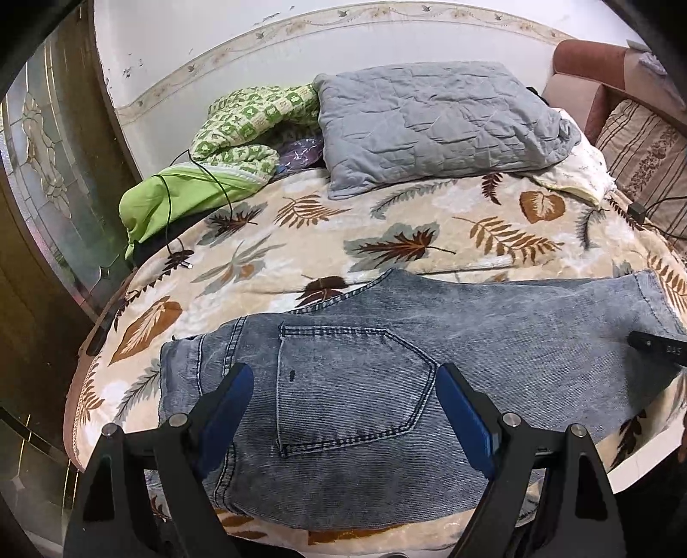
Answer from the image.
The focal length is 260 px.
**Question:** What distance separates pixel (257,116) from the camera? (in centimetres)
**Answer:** roughly 52.2 centimetres

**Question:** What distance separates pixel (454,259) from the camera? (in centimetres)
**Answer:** roughly 32.1 centimetres

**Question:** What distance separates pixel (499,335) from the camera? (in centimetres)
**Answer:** roughly 21.2 centimetres

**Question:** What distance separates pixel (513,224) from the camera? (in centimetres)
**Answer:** roughly 36.3 centimetres

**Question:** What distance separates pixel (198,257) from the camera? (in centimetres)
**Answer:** roughly 47.9 centimetres

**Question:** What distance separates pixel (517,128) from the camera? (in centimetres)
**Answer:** roughly 39.0 centimetres

